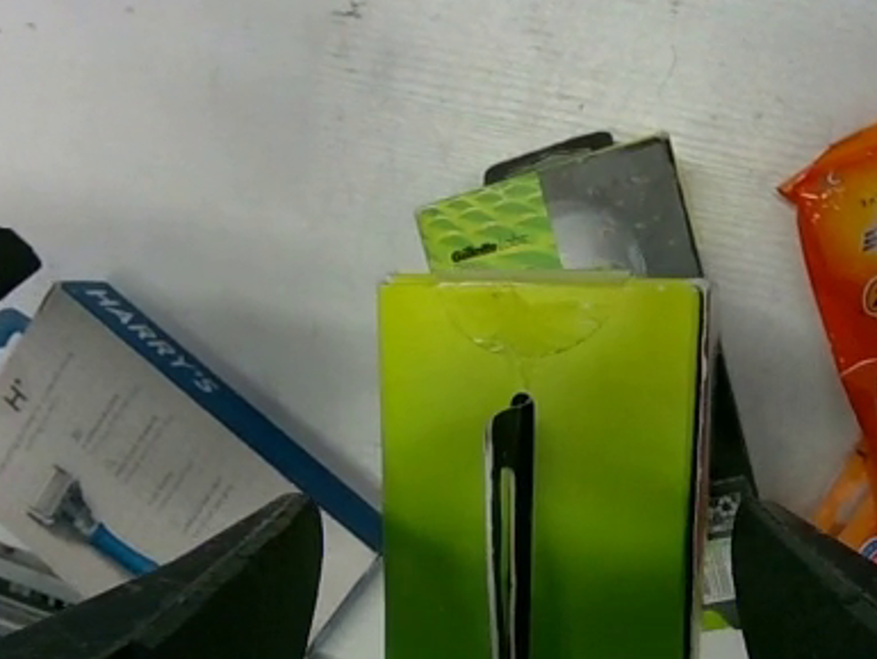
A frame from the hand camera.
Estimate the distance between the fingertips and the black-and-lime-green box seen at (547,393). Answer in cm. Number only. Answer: 2.0
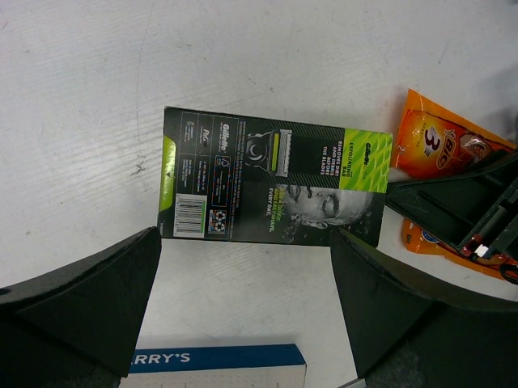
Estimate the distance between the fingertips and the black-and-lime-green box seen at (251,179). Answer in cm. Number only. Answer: 9.6
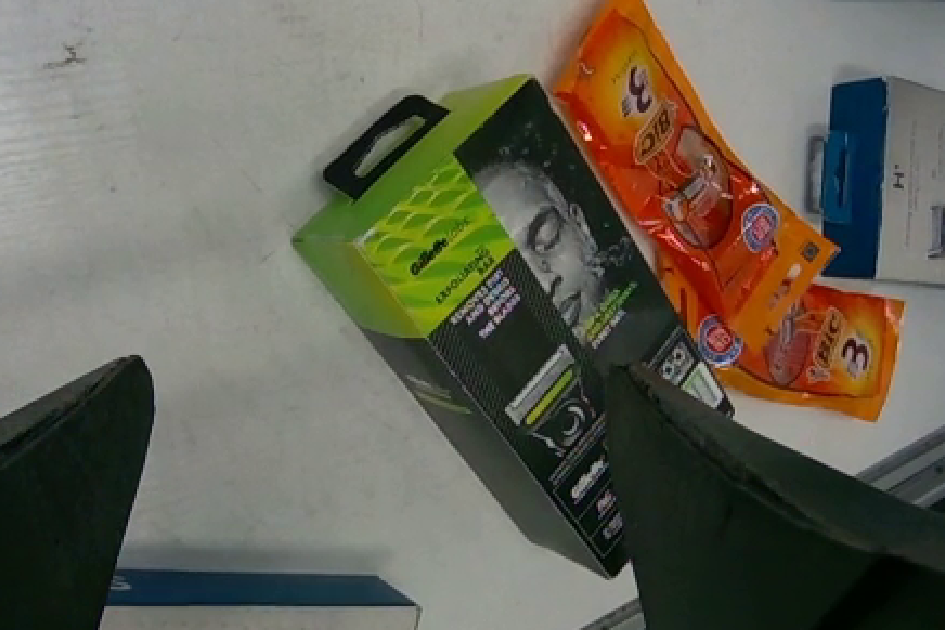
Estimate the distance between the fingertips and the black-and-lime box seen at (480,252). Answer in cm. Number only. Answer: 15.7
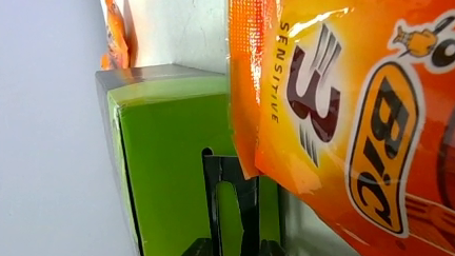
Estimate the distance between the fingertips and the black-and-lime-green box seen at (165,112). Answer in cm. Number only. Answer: 5.1
